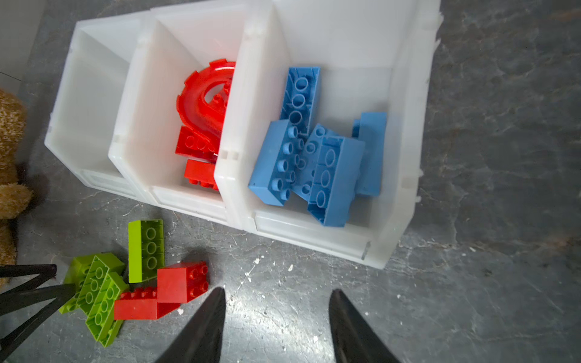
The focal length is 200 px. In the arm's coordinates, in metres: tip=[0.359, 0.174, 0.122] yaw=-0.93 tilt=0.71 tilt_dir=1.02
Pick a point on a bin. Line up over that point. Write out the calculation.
Bin: pixel (308, 230)
Where the gripper would land: (316, 259)
Gap right in the picture ~ 0.001 m
Gap up in the picture ~ 0.026 m
Picture right, in the arm's axes = (cos(yaw), sin(yaw)) = (cos(-0.93), sin(-0.93)) = (0.598, -0.802)
Picture up, in the arm's axes = (-sin(yaw), cos(yaw)) = (0.802, 0.598)
Move = gap right * picture right + gap up * picture up = 0.001 * (0.598, -0.802) + 0.026 * (0.802, 0.598) = (0.021, 0.015) m
Target = tip + move = (0.359, 0.174) + (0.021, 0.015) = (0.380, 0.189) m
Distance to move = sqrt(0.021**2 + 0.015**2) = 0.026 m
Lined up before moving (within 0.02 m)? 0.026 >= 0.02, so no
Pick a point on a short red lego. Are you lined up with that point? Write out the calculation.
Short red lego: pixel (182, 283)
Where the gripper would land: (316, 259)
Gap right in the picture ~ -0.129 m
Gap up in the picture ~ -0.025 m
Picture right, in the arm's axes = (cos(yaw), sin(yaw)) = (cos(-0.93), sin(-0.93)) = (0.598, -0.802)
Picture up, in the arm's axes = (-sin(yaw), cos(yaw)) = (0.802, 0.598)
Move = gap right * picture right + gap up * picture up = -0.129 * (0.598, -0.802) + (-0.025) * (0.802, 0.598) = (-0.097, 0.089) m
Target = tip + move = (0.359, 0.174) + (-0.097, 0.089) = (0.262, 0.263) m
Distance to move = sqrt((-0.097)**2 + 0.089**2) = 0.132 m
Lined up (within 0.02 m)? 0.132 >= 0.02, so no
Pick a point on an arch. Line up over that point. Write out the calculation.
Arch: pixel (201, 94)
Where the gripper would land: (316, 259)
Gap right in the picture ~ -0.113 m
Gap up in the picture ~ 0.156 m
Picture right, in the arm's axes = (cos(yaw), sin(yaw)) = (cos(-0.93), sin(-0.93)) = (0.598, -0.802)
Picture up, in the arm's axes = (-sin(yaw), cos(yaw)) = (0.802, 0.598)
Move = gap right * picture right + gap up * picture up = -0.113 * (0.598, -0.802) + 0.156 * (0.802, 0.598) = (0.058, 0.184) m
Target = tip + move = (0.359, 0.174) + (0.058, 0.184) = (0.417, 0.358) m
Distance to move = sqrt(0.058**2 + 0.184**2) = 0.193 m
Lined up before moving (within 0.02 m)? 0.193 >= 0.02, so no
